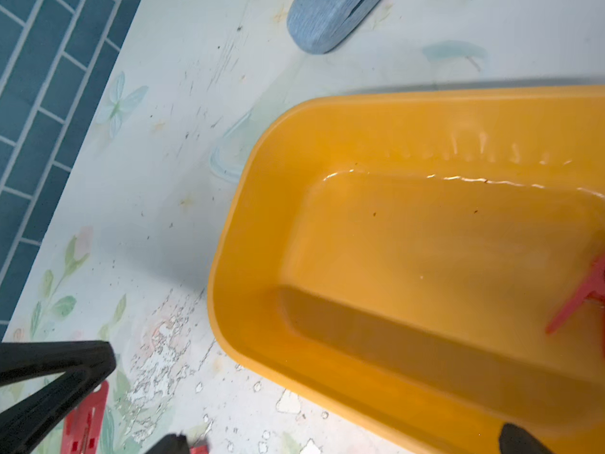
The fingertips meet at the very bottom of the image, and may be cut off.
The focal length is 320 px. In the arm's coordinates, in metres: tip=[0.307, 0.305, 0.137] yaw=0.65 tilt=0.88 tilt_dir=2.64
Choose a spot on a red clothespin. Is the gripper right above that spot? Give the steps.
Red clothespin: at (603, 286)
Spot straight below the gripper: (421, 407)
Gap right in the picture ≈ 0.099 m
Gap up in the picture ≈ 0.059 m
Picture right, in the arm's axes = (cos(yaw), sin(yaw)) = (cos(0.65), sin(0.65)) = (0.796, 0.605)
Picture up, in the arm's axes = (-sin(yaw), cos(yaw)) = (-0.605, 0.796)
Move = gap right × picture right + gap up × picture up = 0.099 × (0.796, 0.605) + 0.059 × (-0.605, 0.796) = (0.043, 0.107) m
Goal = tip + move = (0.307, 0.305) + (0.043, 0.107) = (0.350, 0.412) m
Length of the move = √(0.043² + 0.107²) = 0.115 m
Lined up (within 0.02 m)? 0.115 ≥ 0.02, so no
